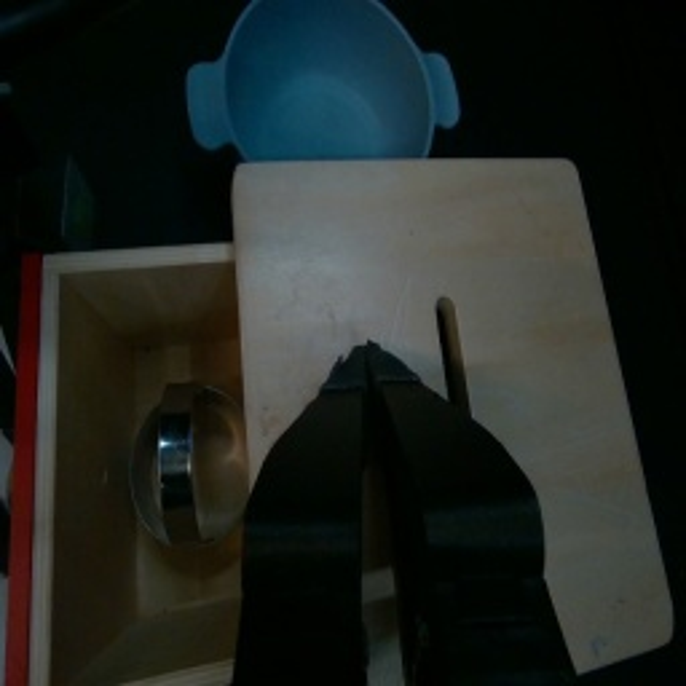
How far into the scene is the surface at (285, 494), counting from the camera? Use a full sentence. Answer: The surface at (285, 494) appears at a camera distance of 0.076 m.
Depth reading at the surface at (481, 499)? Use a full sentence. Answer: Relative to the camera, the surface at (481, 499) sits at a depth of 0.073 m.
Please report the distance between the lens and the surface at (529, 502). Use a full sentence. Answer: The depth of the surface at (529, 502) is 0.072 m.
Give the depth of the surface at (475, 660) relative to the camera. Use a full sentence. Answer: Relative to the camera, the surface at (475, 660) sits at a depth of 0.063 m.
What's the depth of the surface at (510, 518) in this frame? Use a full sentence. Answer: In camera coordinates, the surface at (510, 518) has a depth of 0.071 m.
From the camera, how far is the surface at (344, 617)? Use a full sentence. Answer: From where the picture was taken, the surface at (344, 617) is about 0.068 m away.
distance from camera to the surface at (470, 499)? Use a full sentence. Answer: In camera coordinates, the surface at (470, 499) has a depth of 0.073 m.
